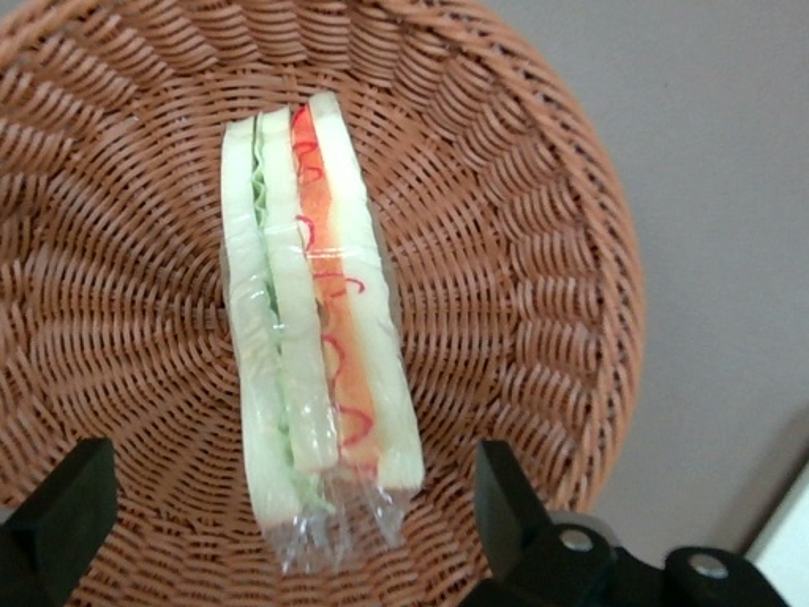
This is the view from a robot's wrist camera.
The photo shows the basket at (41,214), relative to the sandwich at (310,324), on the left.
best vertical move in the frame to get away from the sandwich at (310,324): down
The vertical direction in the picture that takes the sandwich at (310,324) to the basket at (41,214) is up.
the depth move for the sandwich at (310,324) to reach the basket at (41,214), relative to the camera, is farther
